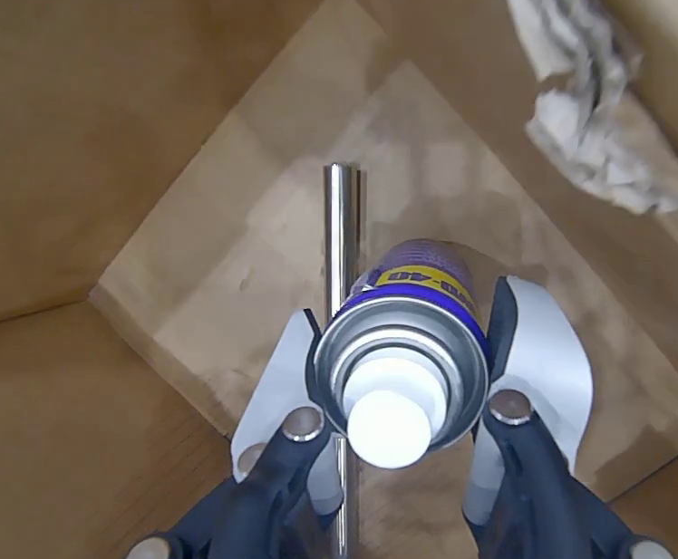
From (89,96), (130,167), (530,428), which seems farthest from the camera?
(130,167)

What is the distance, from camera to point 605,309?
7.80 inches

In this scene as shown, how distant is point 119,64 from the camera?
15.9 cm

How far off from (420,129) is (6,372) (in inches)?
8.35

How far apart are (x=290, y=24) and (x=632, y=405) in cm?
25.1

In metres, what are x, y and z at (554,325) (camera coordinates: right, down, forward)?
(0.048, 0.011, 0.094)

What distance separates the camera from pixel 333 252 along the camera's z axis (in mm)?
221

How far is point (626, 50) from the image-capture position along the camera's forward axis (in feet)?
0.18

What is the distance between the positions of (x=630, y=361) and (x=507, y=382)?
0.16 m

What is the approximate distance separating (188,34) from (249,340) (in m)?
0.15

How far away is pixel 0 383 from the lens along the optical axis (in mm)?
207

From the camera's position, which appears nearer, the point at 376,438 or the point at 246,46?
the point at 376,438

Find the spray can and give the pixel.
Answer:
(417, 292)

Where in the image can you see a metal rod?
(344, 241)

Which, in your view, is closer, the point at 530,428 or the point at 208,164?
the point at 530,428

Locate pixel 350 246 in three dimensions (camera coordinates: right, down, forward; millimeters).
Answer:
(5, -14, 221)

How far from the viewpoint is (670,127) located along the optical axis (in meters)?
0.06

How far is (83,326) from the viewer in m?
0.26

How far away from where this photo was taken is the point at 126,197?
22.8cm
